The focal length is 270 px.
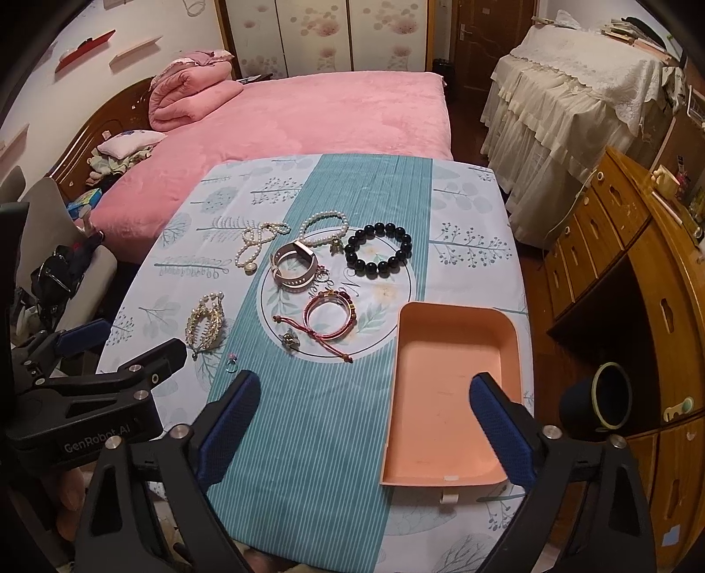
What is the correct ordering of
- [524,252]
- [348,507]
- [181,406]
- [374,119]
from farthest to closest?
[524,252] → [374,119] → [181,406] → [348,507]

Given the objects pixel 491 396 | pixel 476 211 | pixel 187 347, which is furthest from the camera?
pixel 476 211

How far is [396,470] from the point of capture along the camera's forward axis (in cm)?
23.0

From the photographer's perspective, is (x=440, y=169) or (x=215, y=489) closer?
(x=215, y=489)

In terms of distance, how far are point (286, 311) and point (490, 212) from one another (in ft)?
1.19

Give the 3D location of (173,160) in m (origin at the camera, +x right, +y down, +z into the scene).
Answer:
(-0.894, -0.673, 0.906)

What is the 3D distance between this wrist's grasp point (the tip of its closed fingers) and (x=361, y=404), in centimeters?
15.7

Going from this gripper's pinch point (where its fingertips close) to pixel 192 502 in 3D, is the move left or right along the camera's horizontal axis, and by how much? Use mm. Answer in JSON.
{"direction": "left", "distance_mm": 43}

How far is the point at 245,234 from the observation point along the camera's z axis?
407 millimetres

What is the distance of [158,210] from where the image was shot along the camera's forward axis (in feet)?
2.35

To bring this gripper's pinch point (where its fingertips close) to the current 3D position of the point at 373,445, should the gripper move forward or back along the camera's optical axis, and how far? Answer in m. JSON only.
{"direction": "forward", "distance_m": 0.119}

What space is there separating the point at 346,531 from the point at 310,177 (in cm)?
55.0

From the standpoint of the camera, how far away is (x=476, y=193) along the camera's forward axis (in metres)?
0.43

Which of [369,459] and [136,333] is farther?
[136,333]

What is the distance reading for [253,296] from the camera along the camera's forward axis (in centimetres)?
34.5

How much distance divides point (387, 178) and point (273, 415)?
16.66 inches

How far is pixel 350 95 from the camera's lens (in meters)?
1.08

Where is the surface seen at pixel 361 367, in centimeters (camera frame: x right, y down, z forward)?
(-0.3, 7.0, 29.2)

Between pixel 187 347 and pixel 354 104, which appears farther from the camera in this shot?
pixel 354 104

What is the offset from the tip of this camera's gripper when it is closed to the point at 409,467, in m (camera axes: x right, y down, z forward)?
(0.044, 0.126, 0.102)

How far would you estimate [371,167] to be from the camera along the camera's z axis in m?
0.48

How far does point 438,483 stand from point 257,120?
142.2cm

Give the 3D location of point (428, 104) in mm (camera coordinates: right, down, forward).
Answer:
(297, -904, 966)

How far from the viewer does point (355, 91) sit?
1115 mm

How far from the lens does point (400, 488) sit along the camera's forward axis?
0.731 feet

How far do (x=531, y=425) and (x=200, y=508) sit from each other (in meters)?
0.10

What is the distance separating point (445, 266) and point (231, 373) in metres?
0.31
